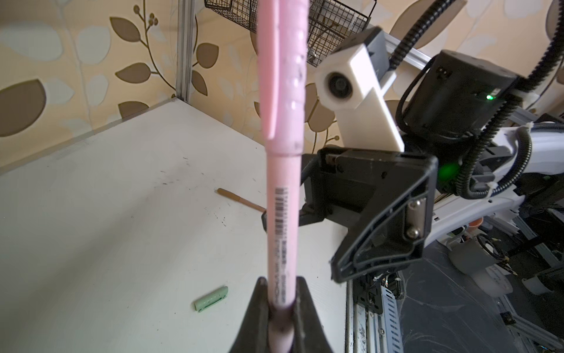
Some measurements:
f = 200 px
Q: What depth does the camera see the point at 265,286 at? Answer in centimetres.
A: Looks like 8.2 centimetres.
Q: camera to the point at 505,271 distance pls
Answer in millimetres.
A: About 667 millimetres from the camera.
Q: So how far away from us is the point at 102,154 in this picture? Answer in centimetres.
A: I'd say 45.7 centimetres.
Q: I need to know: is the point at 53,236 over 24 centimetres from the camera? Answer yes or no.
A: Yes.
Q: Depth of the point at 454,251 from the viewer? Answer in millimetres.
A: Maybe 666 millimetres.
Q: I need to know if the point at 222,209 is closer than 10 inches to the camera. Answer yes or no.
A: No.
